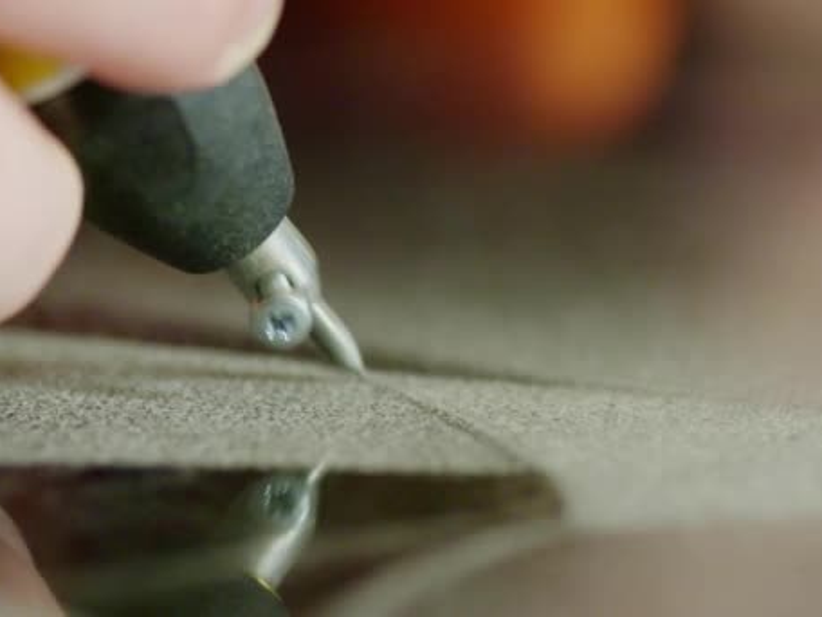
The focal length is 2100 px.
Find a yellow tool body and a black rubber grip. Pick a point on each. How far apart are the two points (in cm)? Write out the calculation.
Yellow tool body: pixel (31, 73), depth: about 13.5 cm
Black rubber grip: pixel (179, 168), depth: about 14.3 cm
Difference across the image: about 1.0 cm
Depth difference = 14.3 - 13.5 = 0.8 cm
Total distance = sqrt(difference across the image^2 + depth difference^2) = sqrt(1.0^2 + 0.8^2) = 1.3 cm
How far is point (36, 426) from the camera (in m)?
0.152
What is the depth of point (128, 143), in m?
0.141
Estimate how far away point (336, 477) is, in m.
0.144
